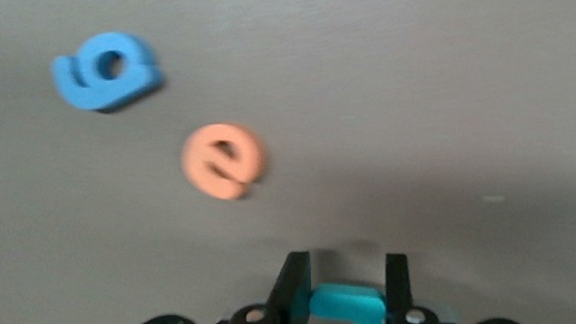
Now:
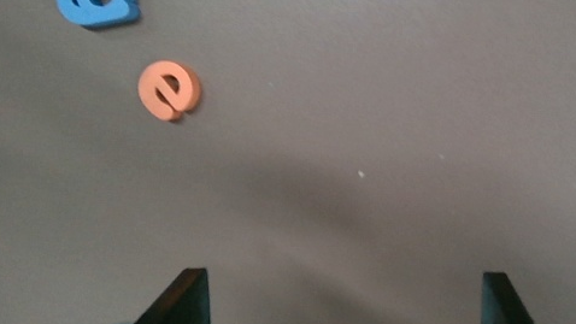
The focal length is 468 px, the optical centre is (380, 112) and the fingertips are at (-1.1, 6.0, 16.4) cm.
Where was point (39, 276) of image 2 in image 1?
out of view
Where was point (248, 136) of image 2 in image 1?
[338, 190]
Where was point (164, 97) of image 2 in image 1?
[221, 170]
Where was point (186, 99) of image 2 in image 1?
[249, 165]
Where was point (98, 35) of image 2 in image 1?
[118, 116]
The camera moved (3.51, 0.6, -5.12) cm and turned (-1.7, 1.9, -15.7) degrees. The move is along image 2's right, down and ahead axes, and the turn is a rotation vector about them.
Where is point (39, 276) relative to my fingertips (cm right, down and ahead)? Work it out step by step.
Match in image 1: out of view, so can't triangulate
Depth ≈ 23.0 cm
Right of the camera ≈ -17.0 cm
Down from the camera ≈ 8.2 cm
From the fingertips = (right, down, depth) - fingertips = (-17.0, 8.2, 23.0) - (-1.1, 6.0, 16.4) = (-15.9, 2.2, 6.6) cm
Between the fingers? no
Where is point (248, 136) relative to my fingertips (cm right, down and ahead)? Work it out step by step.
Match in image 1: (338, 190)
Lens distortion: small
Without the rotation = (338, 190) rotated by (1.7, -1.9, 15.7) degrees = (305, 160)
Parallax in x = 305 - 248 = 57 px
Pixels from centre = 305 - 380 = -75 px
Depth = (focal length * move right - pixels from centre * move ahead) / parallax = (468 * 3.51 - (-75) * (-5.12)) / 57 = (1642.68 - 384) / 57 = 1258.68 / 57 = 22.1 cm
Right of the camera = (x - centre x) * depth / focal length = (248 - 380) * 22.1 / 468 = -6.2 cm
Down from the camera = (y - centre y) * depth / focal length = (136 - 112) * 22.1 / 468 = 1.1 cm
From the fingertips = (right, down, depth) - fingertips = (-6.2, 1.1, 22.1) - (-1.1, 6.0, 16.4) = (-5.1, -4.9, 5.7) cm
Between the fingers? no
